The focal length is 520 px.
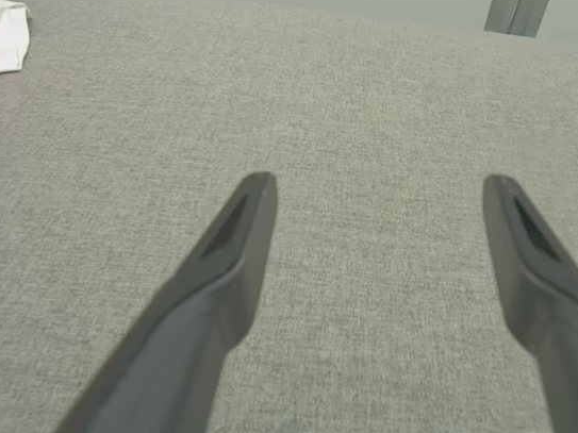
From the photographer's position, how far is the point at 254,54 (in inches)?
12.53

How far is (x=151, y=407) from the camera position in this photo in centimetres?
6.8

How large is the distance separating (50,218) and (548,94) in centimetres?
27.5

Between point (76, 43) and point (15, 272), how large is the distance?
0.18 metres

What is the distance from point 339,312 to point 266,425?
44 millimetres

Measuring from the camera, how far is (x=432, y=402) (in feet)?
0.55

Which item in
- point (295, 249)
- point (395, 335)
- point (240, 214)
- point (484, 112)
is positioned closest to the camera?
point (240, 214)

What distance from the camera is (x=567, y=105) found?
0.944 ft

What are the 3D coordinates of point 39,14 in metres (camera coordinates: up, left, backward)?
(0.136, 0.165, -0.357)

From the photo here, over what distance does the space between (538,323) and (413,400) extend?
100 millimetres

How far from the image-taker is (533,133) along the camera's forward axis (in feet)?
0.86

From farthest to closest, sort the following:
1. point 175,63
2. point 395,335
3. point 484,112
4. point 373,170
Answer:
point 175,63 → point 484,112 → point 373,170 → point 395,335

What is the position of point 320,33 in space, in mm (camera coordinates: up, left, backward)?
(128, -22, -352)

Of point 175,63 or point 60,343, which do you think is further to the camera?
point 175,63

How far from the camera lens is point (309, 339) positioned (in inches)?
7.18

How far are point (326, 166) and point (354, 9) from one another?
509mm

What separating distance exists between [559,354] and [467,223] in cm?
15.3

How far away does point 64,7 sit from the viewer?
1.208ft

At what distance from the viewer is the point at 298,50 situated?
326mm

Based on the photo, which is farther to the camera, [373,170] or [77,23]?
[77,23]

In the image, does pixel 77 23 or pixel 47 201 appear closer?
pixel 47 201

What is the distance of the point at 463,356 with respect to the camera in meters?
0.18

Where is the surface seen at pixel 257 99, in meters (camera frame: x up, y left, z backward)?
(0.063, 0.017, -0.280)
